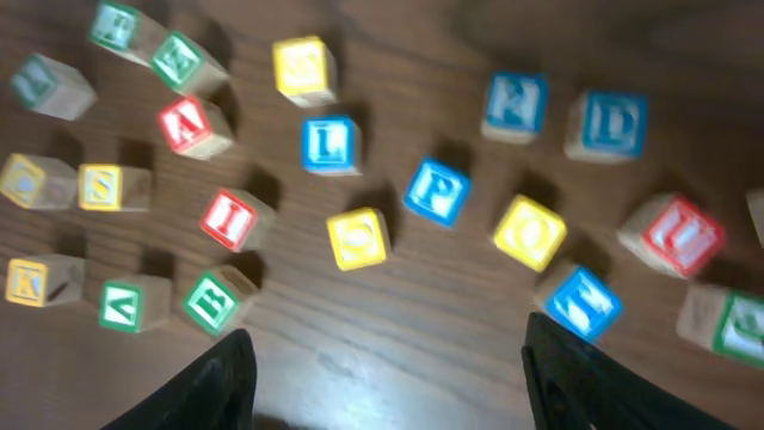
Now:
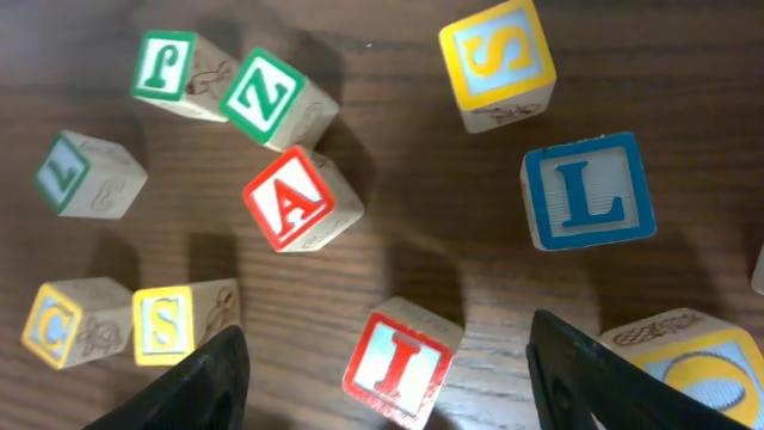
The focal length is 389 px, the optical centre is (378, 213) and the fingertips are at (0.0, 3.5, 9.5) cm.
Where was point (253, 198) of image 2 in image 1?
[164, 121]
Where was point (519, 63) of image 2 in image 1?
[310, 75]
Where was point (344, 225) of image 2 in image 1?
[222, 147]
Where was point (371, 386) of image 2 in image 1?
[215, 227]
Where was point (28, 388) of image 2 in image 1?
out of view
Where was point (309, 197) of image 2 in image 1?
[198, 127]
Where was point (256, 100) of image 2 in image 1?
[174, 64]
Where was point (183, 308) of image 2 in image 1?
[115, 179]
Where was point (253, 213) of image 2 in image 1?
[163, 129]
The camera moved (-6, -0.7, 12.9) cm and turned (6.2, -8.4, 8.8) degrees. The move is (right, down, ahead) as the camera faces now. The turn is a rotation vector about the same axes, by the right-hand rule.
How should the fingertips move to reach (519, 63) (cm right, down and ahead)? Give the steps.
Match in image 1: (310, 75)
Lens distortion: small
Without the rotation = (310, 75) rotated by (-6.2, 8.4, -8.8) degrees = (353, 130)
Parallax in x = 353 - 519 = -166 px
Pixels from centre = 353 - 378 = -25 px
Depth = (focal length * move right - pixels from centre * move ahead) / parallax = (389 * (-6) - (-25) * 12.9) / (-166) = (-2334 - (-322.5)) / (-166) = -2011.5 / (-166) = 12.1 cm
Right of the camera = (x - centre x) * depth / focal length = (519 - 378) * 12.1 / 389 = 4.4 cm
Down from the camera = (y - centre y) * depth / focal length = (63 - 213) * 12.1 / 389 = -4.7 cm
From the fingertips = (right, down, depth) - fingertips = (4.4, -4.7, 12.1) - (0.0, 3.5, 9.5) = (4.4, -8.2, 2.6) cm
Is that point where the fingertips would close? no
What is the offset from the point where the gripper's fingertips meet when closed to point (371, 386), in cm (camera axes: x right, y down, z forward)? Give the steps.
Match in image 1: (215, 227)
Lens distortion: small
Without the rotation = (215, 227) rotated by (-6.2, 8.4, -8.8) degrees = (284, 287)
Parallax in y = 287 - 386 = -99 px
Pixels from centre = 287 - 213 = 74 px
Depth = (focal length * move down - pixels from centre * move ahead) / parallax = (389 * (-0.7) - 74 * 12.9) / (-99) = (-272.3 - 954.6) / (-99) = -1226.9 / (-99) = 12.4 cm
Right of the camera = (x - centre x) * depth / focal length = (371 - 378) * 12.4 / 389 = -0.2 cm
Down from the camera = (y - centre y) * depth / focal length = (386 - 213) * 12.4 / 389 = 5.5 cm
From the fingertips = (right, down, depth) - fingertips = (-0.2, 5.5, 12.4) - (0.0, 3.5, 9.5) = (-0.2, 2.0, 2.9) cm
Is that point where the fingertips would close? no
